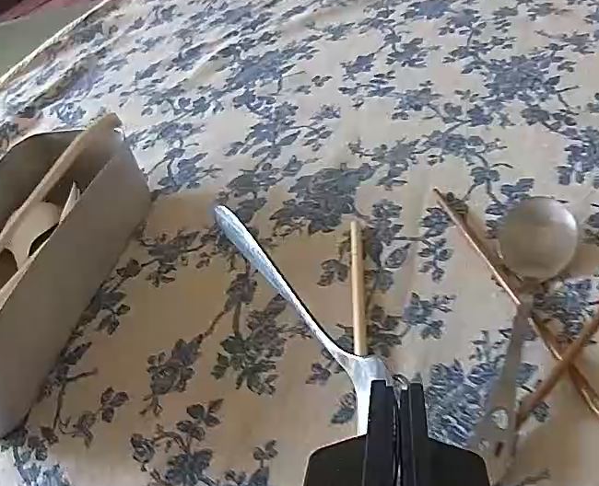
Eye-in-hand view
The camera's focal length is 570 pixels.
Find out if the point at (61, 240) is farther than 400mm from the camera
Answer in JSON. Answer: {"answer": false}
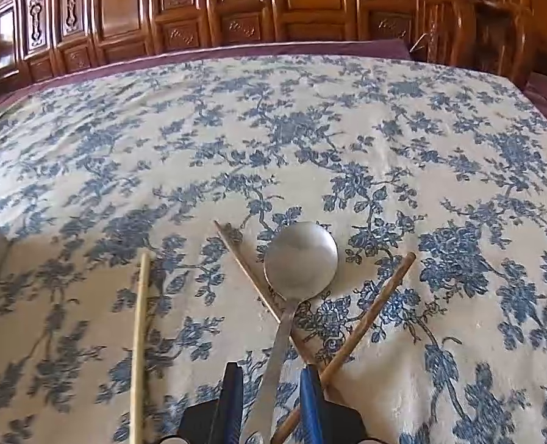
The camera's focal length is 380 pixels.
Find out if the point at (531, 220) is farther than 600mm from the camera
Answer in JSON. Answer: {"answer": false}
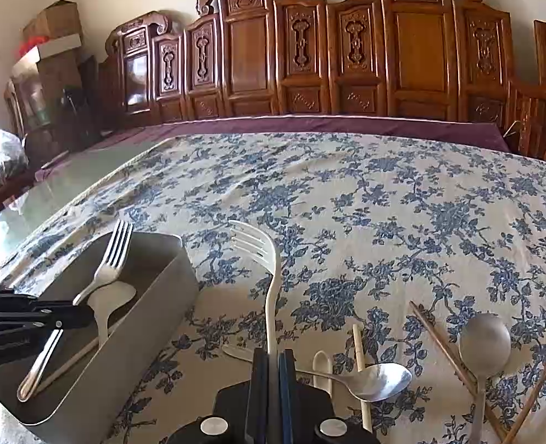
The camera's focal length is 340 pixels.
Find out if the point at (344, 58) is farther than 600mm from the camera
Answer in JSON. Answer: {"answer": true}
